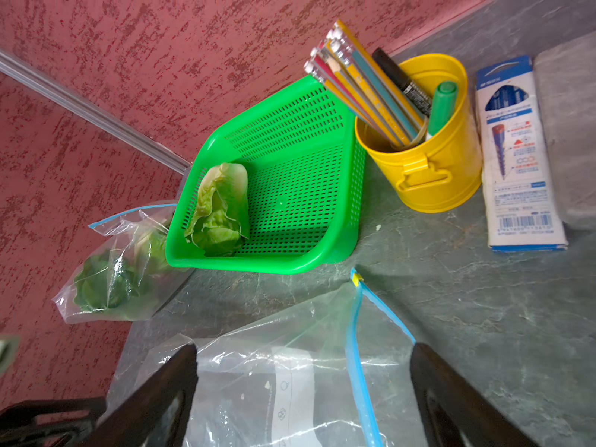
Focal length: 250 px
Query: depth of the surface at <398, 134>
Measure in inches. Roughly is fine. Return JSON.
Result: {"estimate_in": 9}
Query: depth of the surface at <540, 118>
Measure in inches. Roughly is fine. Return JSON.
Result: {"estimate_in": 9}
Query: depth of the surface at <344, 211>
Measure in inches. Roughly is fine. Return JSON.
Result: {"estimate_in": 9}
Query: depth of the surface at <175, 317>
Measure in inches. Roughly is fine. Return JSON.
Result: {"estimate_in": 21}
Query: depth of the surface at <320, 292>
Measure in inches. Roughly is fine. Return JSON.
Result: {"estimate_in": 13}
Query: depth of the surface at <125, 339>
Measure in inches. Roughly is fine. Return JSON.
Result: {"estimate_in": 27}
